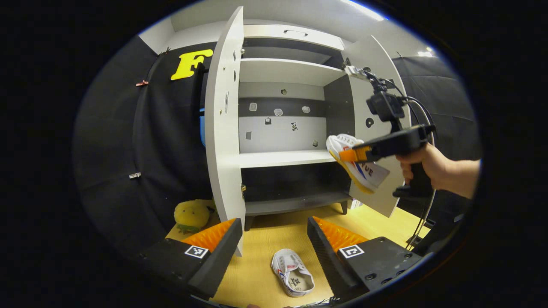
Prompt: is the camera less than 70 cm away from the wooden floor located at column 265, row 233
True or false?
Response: True

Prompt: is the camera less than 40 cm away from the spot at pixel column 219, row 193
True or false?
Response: True

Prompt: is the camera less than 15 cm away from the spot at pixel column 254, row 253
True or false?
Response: False

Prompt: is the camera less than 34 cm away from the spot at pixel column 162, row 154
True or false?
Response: False

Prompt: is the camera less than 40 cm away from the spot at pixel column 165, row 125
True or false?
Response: False

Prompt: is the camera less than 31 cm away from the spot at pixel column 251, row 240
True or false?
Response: False

